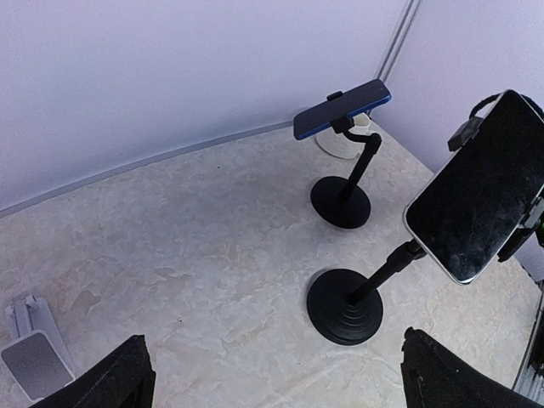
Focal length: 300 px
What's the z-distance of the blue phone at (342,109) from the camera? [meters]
Estimated at 0.389m.
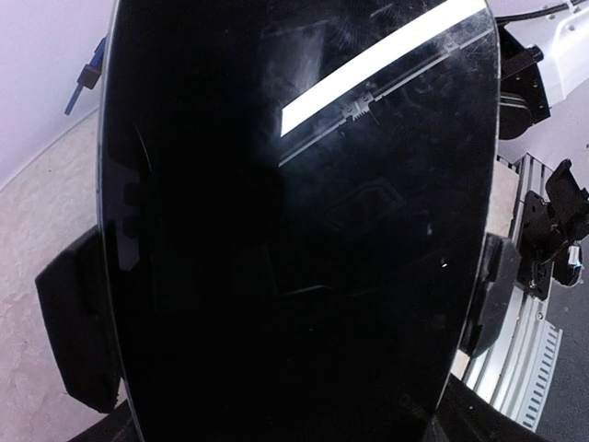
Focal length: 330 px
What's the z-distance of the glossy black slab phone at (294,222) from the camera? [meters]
Estimated at 0.050m.
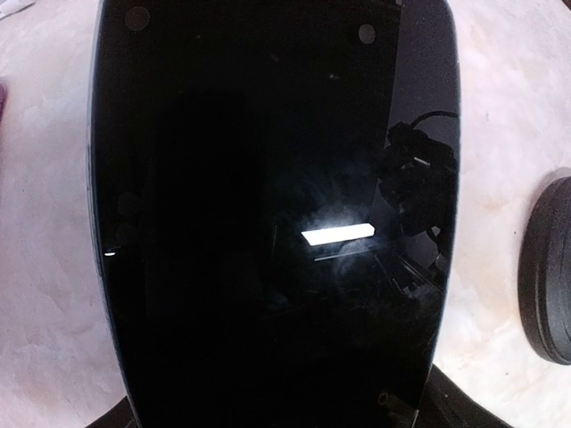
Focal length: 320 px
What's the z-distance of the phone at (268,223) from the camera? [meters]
Estimated at 0.055m.
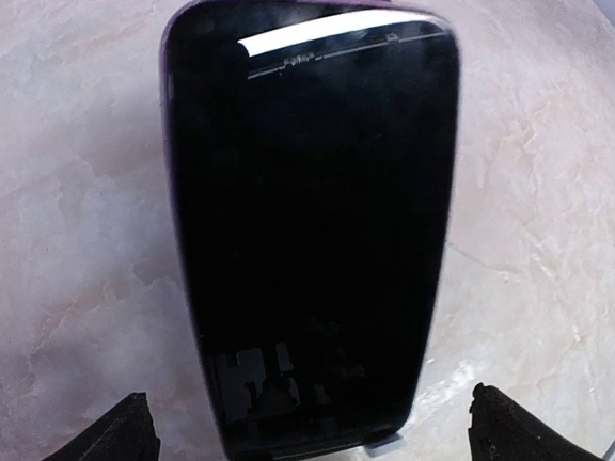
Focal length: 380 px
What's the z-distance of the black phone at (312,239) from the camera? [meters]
Estimated at 0.092m.
